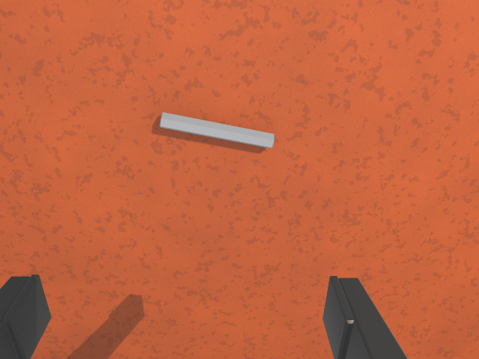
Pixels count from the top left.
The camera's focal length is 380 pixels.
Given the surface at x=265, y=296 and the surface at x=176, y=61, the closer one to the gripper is the surface at x=176, y=61.
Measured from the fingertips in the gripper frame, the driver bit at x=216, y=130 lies 0.7 cm right, 1.5 cm up and 8.2 cm forward.
